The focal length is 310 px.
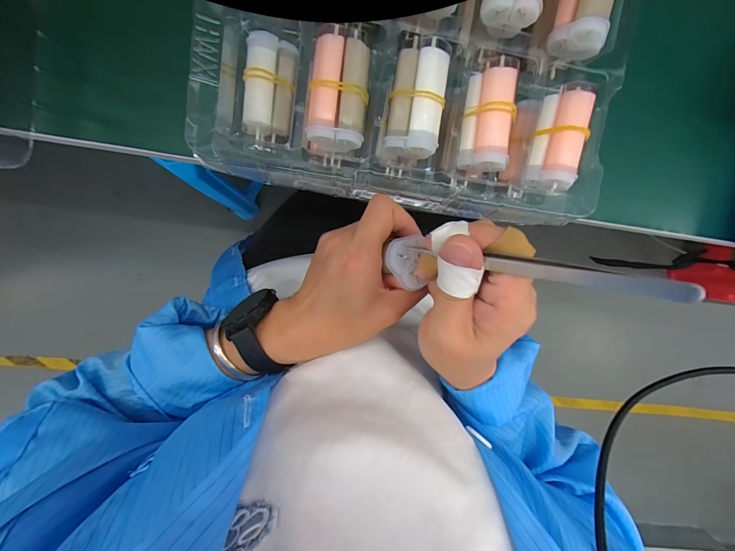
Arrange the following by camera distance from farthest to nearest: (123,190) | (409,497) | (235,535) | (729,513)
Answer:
1. (729,513)
2. (123,190)
3. (409,497)
4. (235,535)

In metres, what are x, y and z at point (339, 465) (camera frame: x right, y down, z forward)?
(-0.015, 0.102, 0.168)

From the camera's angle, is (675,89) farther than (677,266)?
No

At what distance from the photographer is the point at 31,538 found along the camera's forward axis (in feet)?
0.487

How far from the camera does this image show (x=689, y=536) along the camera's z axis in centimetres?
125.0

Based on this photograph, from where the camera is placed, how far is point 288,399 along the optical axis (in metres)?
0.204

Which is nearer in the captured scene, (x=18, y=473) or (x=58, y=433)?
(x=18, y=473)

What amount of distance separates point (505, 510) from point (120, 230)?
1.380 m

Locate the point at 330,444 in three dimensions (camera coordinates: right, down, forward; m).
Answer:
(-0.020, 0.094, 0.175)

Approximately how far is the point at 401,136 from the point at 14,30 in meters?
0.286

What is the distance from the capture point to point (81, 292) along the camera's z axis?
1.184 meters

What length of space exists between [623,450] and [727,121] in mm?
1932

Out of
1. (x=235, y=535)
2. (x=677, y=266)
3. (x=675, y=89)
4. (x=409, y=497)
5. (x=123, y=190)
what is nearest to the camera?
(x=235, y=535)

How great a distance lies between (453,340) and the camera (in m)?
0.183

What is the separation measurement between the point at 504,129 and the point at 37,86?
347 mm

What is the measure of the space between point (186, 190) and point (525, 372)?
3.489 feet

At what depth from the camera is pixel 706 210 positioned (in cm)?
32.3

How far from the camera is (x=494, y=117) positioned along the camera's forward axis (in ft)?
0.680

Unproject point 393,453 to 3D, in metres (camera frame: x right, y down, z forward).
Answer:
(0.015, 0.102, 0.180)

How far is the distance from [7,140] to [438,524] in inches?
14.96

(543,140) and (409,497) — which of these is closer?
(409,497)

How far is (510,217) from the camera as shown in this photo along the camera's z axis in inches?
9.92

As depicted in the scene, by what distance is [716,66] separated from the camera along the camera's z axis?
0.312 m
